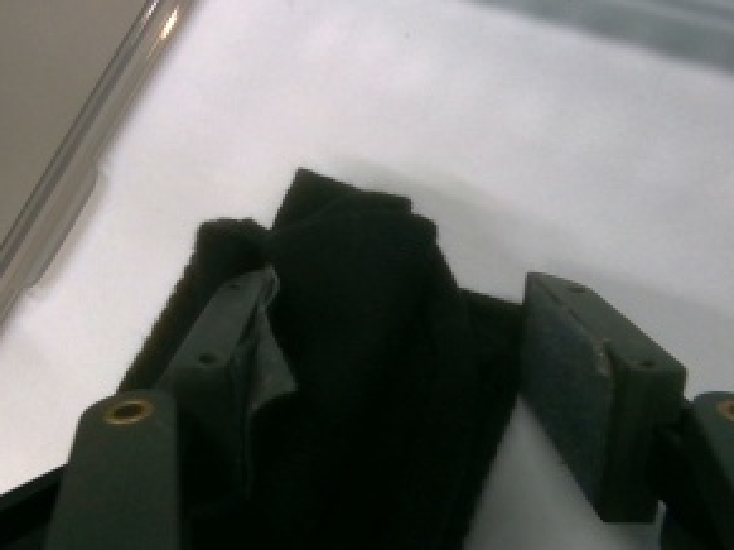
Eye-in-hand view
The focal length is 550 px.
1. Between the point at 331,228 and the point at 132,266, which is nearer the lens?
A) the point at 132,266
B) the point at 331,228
B
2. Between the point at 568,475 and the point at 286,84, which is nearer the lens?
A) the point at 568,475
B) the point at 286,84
A
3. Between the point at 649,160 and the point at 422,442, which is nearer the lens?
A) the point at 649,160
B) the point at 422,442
B
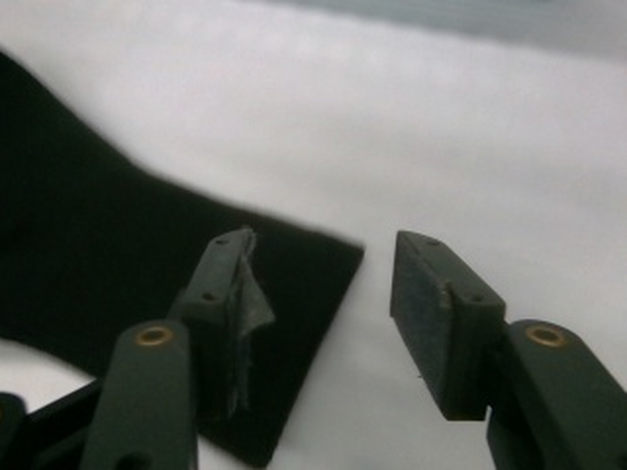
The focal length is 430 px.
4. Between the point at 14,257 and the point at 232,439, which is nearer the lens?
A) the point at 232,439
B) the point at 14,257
A
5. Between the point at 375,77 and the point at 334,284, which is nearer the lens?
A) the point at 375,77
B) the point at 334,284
B
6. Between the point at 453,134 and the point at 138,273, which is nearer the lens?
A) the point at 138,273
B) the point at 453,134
A
